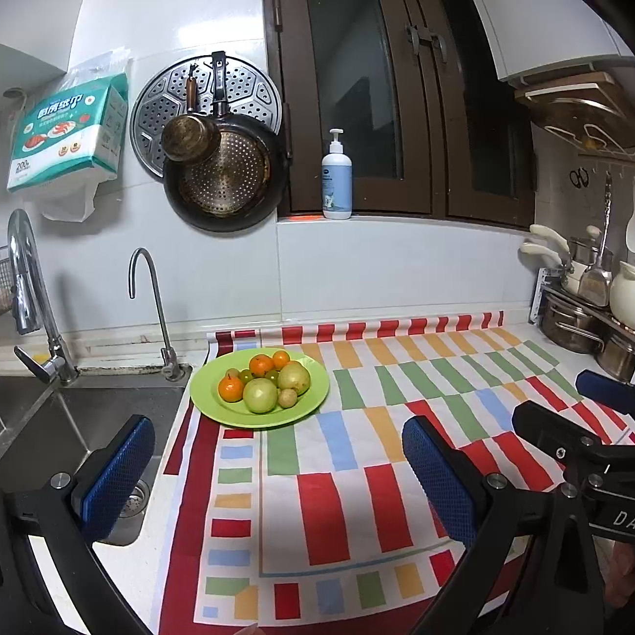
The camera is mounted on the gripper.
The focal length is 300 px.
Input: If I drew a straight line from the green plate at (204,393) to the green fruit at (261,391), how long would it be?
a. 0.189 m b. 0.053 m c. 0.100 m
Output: c.
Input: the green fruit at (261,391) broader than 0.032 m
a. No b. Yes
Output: b.
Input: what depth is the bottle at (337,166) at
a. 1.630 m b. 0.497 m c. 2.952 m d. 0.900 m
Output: b.
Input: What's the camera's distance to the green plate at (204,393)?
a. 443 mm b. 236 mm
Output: a.
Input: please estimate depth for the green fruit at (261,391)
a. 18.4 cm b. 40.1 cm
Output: b.
